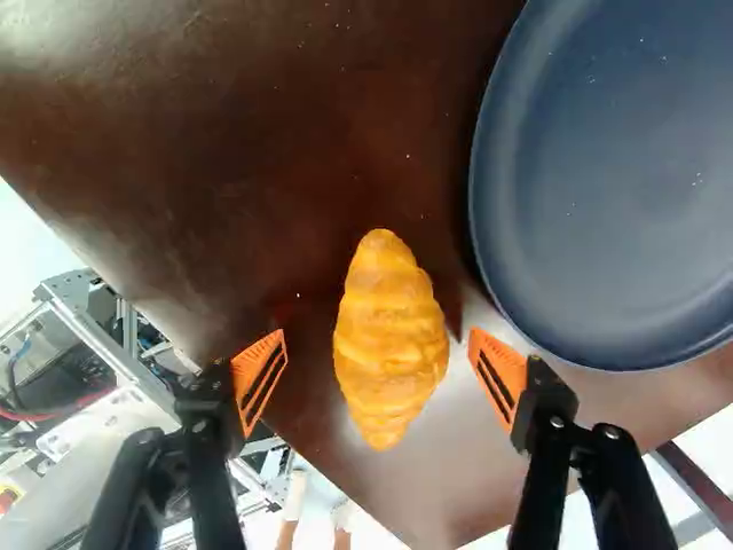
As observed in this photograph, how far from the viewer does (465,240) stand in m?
0.17

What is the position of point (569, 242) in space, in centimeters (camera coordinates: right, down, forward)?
(12.1, -2.7, 17.0)

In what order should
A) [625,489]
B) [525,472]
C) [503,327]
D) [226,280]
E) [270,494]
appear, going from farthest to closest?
[270,494] → [525,472] → [503,327] → [226,280] → [625,489]

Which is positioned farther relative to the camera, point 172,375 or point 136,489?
point 172,375

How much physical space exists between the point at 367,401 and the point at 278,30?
0.641 feet

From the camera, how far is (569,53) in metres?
0.13

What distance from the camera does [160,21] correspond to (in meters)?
0.12

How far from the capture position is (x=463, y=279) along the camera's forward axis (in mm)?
177

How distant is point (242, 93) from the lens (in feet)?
0.45

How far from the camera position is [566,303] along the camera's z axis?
0.18 meters

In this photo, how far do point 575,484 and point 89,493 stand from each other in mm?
588

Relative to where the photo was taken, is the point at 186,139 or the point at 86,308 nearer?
the point at 186,139

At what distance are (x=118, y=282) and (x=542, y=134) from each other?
26.2 cm

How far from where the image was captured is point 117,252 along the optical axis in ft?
0.52

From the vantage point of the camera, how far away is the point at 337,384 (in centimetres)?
19.8

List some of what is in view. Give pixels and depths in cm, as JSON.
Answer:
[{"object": "dark blue plate", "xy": [606, 172], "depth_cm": 15.8}, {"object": "croissant", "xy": [391, 339], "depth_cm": 14.1}, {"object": "table", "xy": [252, 138], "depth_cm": 14.4}]

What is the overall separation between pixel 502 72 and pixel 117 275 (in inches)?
9.46

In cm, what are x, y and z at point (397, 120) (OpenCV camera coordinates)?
(1.1, -8.8, 14.6)
